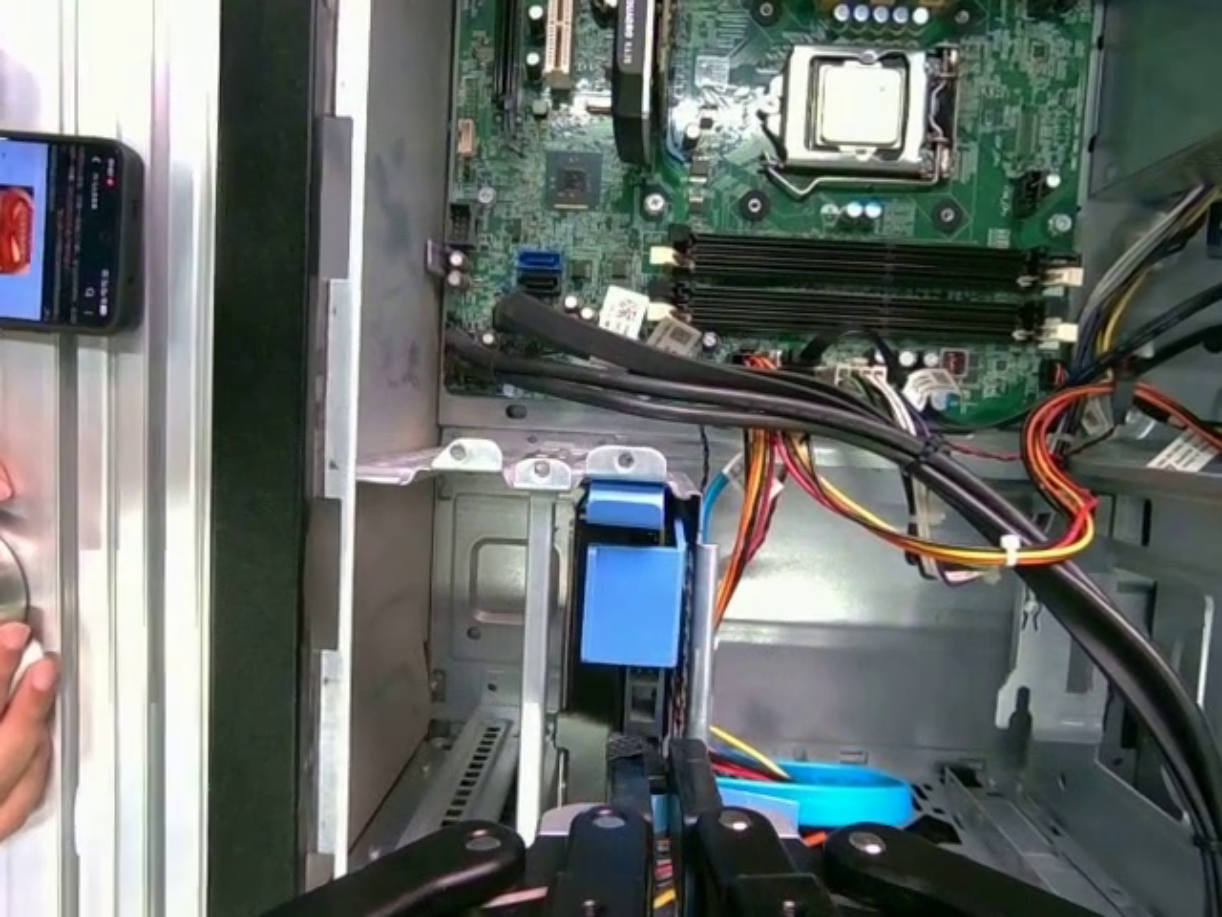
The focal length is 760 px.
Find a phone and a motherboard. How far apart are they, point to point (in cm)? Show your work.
Phone: pixel (69, 190), depth: about 31.0 cm
Motherboard: pixel (718, 180), depth: about 29.6 cm
Gap across the image: about 26.7 cm
Depth gap = 31.0 - 29.6 = 1.4 cm
Distance = sqrt(gap across the image^2 + depth gap^2) = sqrt(26.7^2 + 1.4^2) = 26.7 cm
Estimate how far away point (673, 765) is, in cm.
14.1
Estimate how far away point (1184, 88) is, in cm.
25.0
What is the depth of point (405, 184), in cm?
25.7
